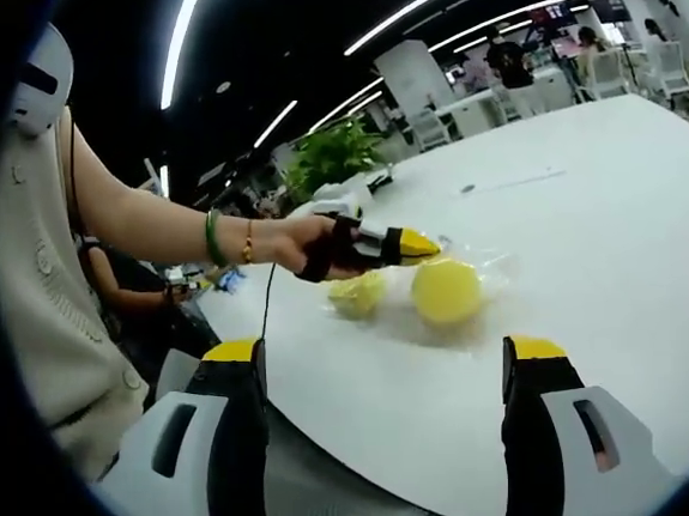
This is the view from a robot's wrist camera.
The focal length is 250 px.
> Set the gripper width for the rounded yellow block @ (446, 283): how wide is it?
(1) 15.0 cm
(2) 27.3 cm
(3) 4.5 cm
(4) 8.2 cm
(4)
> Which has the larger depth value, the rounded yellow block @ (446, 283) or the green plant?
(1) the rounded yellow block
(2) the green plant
(2)
